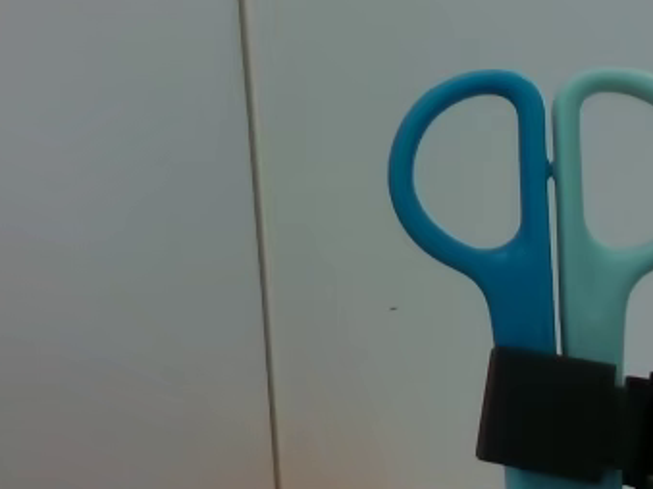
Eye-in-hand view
Operator: camera to pixel (463, 56) distance pls
Answer in centimeters. Answer in a sentence.
Robot: From where the picture was taken, pixel (463, 56) is about 58.1 cm away.
Operator: Distance from camera: which is greater, pixel (320, 449) or pixel (12, 95)? Answer in a sentence.
Robot: As for pixel (320, 449) and pixel (12, 95), the farther away is pixel (320, 449).
Operator: Guess how far pixel (395, 74) is from the lens. Answer in centimeters. Answer in a sentence.
Robot: The picture puts pixel (395, 74) at a depth of 54.6 cm.
Operator: what is distance of pixel (62, 226) to the camera
Answer in centimeters. Answer in a sentence.
Robot: The camera sees pixel (62, 226) at a depth of 41.8 cm.
Operator: Are the camera and pixel (388, 439) less than 100 cm apart? Return a boolean.
Robot: True
Operator: how far apart pixel (638, 6) and pixel (463, 56)
Answer in centimeters. Answer in a sentence.
Robot: The direct distance between pixel (638, 6) and pixel (463, 56) works out to 17.1 cm.
Operator: Estimate the real-world distance between pixel (395, 74) and pixel (388, 439). Answer in centimeters. Answer in a sentence.
Robot: The direct distance between pixel (395, 74) and pixel (388, 439) works out to 16.8 cm.
Operator: Does pixel (638, 6) lie beyond 50 cm of the camera? Return a boolean.
Robot: True
